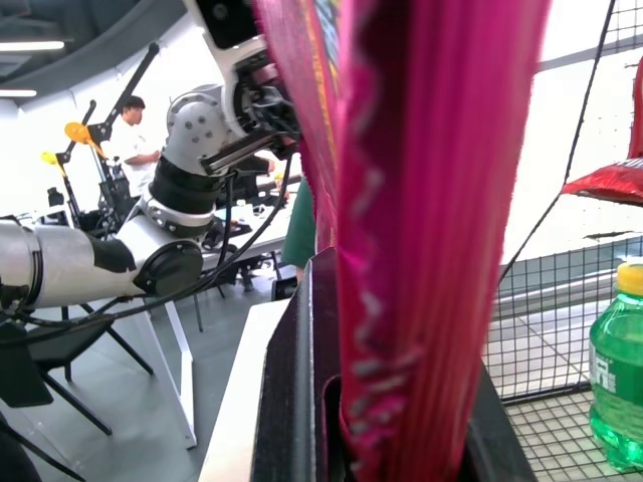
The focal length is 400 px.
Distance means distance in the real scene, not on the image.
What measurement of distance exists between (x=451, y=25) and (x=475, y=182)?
0.058 ft

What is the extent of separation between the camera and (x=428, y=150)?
45 mm

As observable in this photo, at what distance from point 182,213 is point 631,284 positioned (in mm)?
347

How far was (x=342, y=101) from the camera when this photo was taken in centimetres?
4.6

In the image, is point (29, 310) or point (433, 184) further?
point (29, 310)

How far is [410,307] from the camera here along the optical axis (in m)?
0.053

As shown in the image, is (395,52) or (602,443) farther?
(602,443)

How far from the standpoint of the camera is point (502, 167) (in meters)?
0.047

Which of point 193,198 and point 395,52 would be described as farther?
point 193,198

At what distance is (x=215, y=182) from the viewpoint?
333 mm

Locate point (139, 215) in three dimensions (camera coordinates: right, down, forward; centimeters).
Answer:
(-15.9, -2.2, 35.5)

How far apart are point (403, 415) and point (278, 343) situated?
2.4cm

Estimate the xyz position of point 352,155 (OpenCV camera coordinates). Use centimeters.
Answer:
(0.4, -1.0, 4.8)

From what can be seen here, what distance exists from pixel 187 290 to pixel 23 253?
131mm

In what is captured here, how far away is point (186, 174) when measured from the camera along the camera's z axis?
32.2 centimetres

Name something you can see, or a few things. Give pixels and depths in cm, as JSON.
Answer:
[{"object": "green bottle", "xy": [618, 373], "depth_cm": 27.6}]

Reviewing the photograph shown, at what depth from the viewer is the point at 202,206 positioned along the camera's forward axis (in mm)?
347

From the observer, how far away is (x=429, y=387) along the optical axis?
0.186ft
